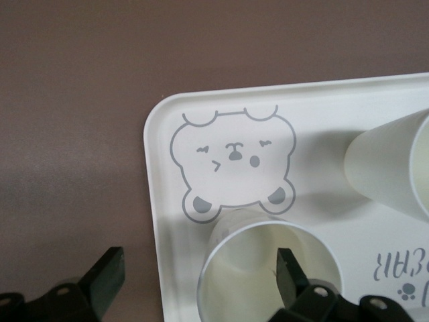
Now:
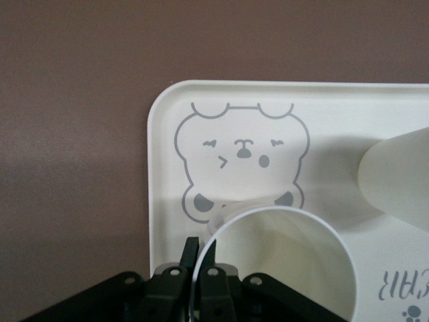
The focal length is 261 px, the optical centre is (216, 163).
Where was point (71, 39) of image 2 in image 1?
[67, 65]
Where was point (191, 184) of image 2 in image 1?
[189, 189]
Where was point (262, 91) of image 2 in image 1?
[247, 96]
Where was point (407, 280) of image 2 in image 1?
[400, 260]
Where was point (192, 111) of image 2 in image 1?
[184, 121]
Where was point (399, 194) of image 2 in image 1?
[378, 183]
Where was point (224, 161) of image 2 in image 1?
[218, 164]
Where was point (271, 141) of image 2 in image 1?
[260, 142]
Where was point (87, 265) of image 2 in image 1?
hidden
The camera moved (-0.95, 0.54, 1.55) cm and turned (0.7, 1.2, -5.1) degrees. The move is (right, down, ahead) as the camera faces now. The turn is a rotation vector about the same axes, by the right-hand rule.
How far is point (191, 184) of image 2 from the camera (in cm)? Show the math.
In image 1: (189, 189)
Lens distortion: small
With the camera's turn undone = (189, 189) rotated by (-0.7, -1.2, 5.1) degrees = (181, 190)
Shift in x = 181 - 191 = -10 px
Pixels from centre = 181 - 216 = -35 px
Depth = (focal length × move right - pixels from centre × move ahead) / shift = (261 × (-0.95) - (-35) × 1.55) / (-10) = (-247.95 - (-54.25)) / (-10) = -193.7 / (-10) = 19.4 cm
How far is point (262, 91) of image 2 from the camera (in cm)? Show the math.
In image 1: (247, 96)
Lens distortion: small
With the camera's turn undone = (247, 96) rotated by (-0.7, -1.2, 5.1) degrees = (247, 102)
Shift in x = 247 - 262 = -15 px
Pixels from centre = 247 - 216 = 31 px
Depth = (focal length × move right - pixels from centre × move ahead) / shift = (261 × (-0.95) - 31 × 1.55) / (-15) = (-247.95 - 48.05) / (-15) = -296 / (-15) = 19.7 cm
